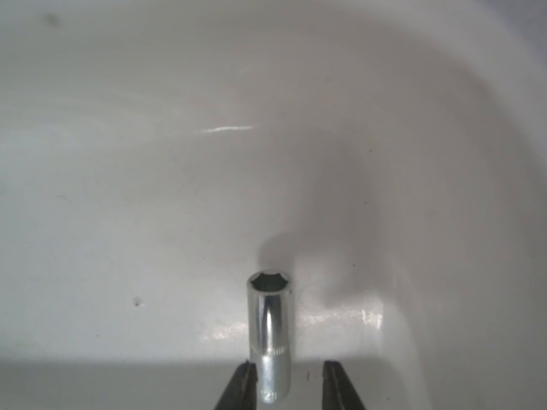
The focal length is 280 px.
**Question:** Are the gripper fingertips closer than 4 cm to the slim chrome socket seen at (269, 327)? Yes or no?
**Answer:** yes

